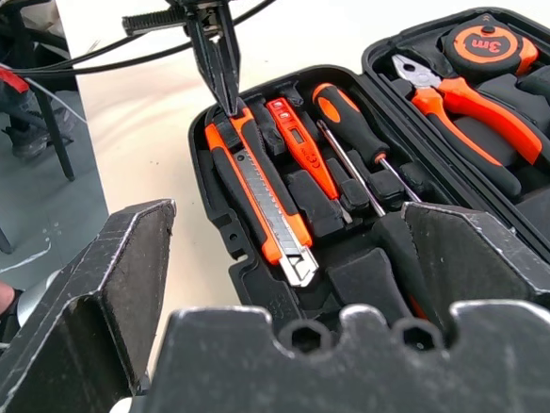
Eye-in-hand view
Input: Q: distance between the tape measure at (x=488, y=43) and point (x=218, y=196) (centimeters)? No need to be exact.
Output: 24
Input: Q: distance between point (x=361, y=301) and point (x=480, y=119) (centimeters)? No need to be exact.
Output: 16
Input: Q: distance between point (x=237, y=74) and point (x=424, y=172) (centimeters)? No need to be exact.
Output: 14
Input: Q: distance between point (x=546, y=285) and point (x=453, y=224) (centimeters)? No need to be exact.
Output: 2
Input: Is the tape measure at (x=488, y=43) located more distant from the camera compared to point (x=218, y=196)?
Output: Yes.
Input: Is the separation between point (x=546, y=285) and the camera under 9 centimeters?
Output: Yes.
